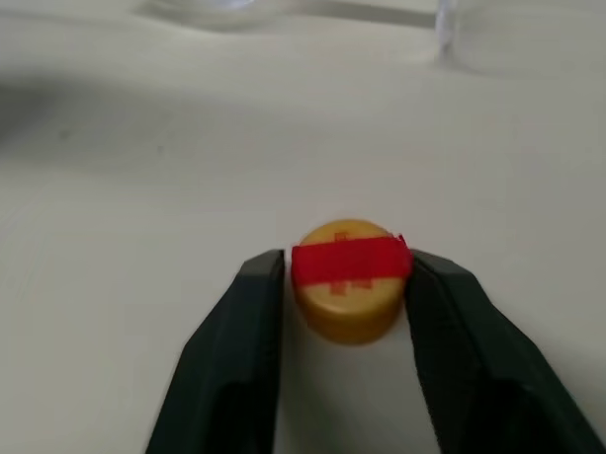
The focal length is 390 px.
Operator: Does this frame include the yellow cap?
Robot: Yes.
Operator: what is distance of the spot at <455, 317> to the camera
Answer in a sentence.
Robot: It's about 7 centimetres away.
